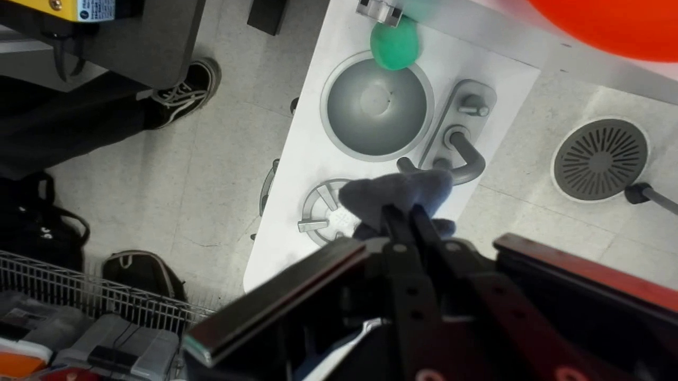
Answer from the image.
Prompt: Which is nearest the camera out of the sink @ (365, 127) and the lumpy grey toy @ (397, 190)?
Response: The lumpy grey toy.

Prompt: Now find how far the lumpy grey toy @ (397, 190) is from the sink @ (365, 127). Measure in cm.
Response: 43.3 cm.

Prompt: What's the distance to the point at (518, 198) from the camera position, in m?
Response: 1.080 m.

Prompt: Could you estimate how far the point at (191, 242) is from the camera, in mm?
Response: 1185 mm.

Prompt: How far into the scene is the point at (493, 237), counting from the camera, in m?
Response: 1.132 m.

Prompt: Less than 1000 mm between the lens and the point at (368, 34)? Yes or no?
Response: Yes.

